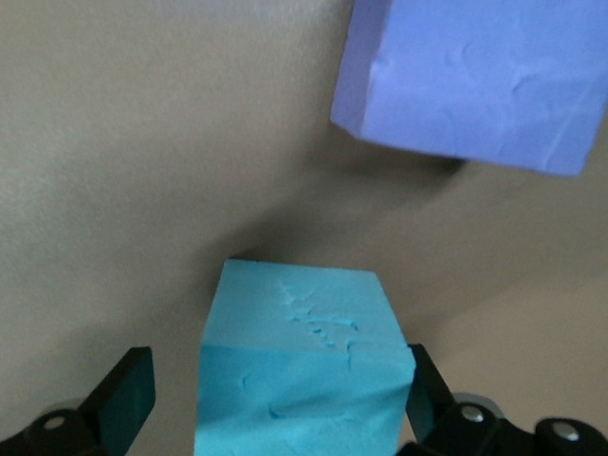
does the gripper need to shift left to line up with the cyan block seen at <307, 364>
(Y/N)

N.

